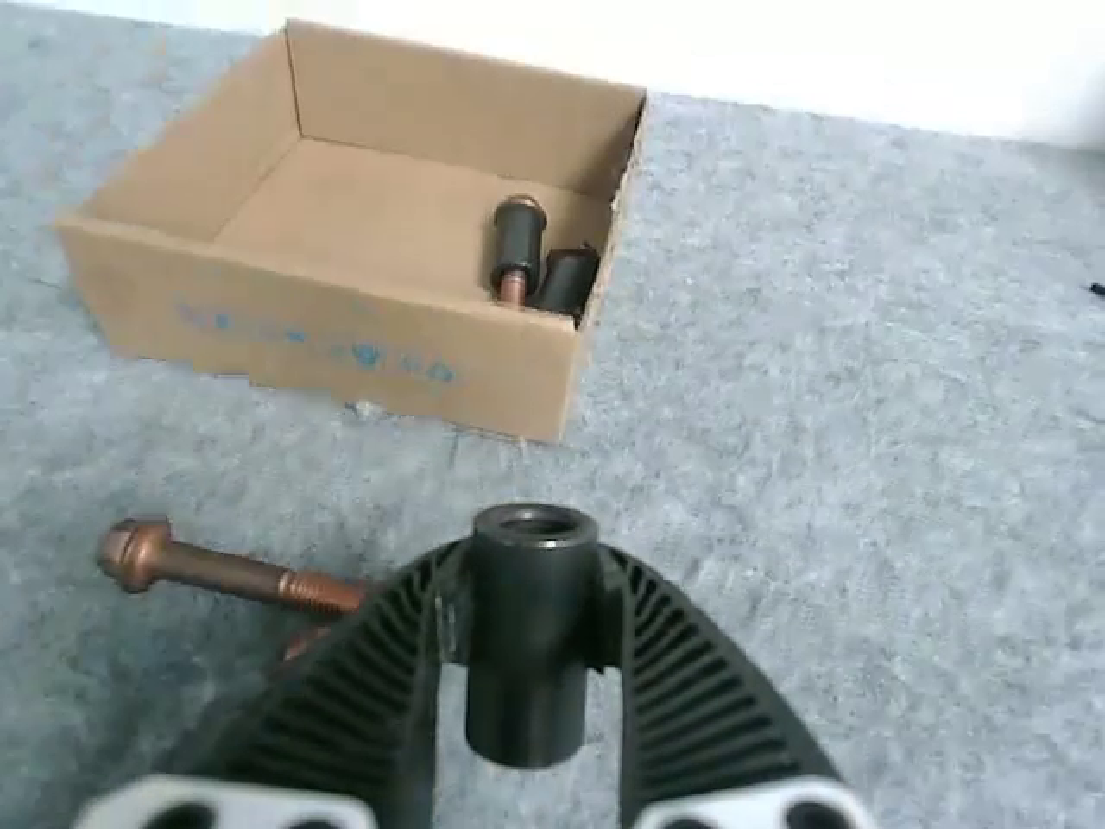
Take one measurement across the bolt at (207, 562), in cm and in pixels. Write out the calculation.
Actual size ~ 5.6 cm
Edge pixels: (99, 550), (328, 576)
Apparent size = sqrt((328 - 99)**2 + (576 - 550)**2) = 230 px
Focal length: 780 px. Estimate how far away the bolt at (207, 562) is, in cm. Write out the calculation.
Depth = focal length * actual size / apparent size = 780 * 5.6 / 230 = 19.0 cm
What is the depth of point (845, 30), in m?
0.394
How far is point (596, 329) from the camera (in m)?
0.286
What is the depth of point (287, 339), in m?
0.232
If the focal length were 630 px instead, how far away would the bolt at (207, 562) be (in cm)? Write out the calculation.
Depth = focal length * actual size / apparent size = 630 * 5.6 / 230 = 15.3 cm
